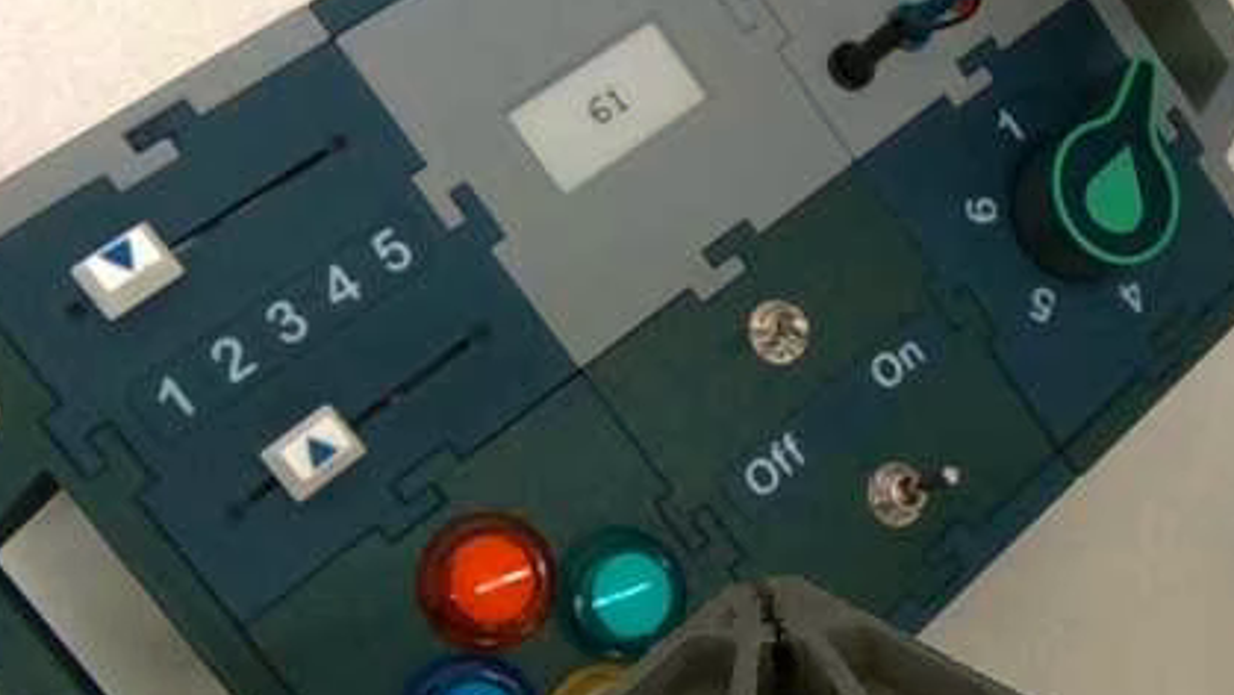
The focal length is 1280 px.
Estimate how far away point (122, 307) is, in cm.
28.0
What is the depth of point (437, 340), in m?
0.306
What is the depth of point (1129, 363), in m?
0.372
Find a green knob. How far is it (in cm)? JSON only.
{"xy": [1108, 195], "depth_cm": 35.1}
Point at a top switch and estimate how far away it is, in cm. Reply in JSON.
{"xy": [784, 325], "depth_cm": 33.7}
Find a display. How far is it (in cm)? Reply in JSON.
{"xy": [608, 122], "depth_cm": 32.8}
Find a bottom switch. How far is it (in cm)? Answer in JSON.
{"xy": [899, 490], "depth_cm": 34.1}
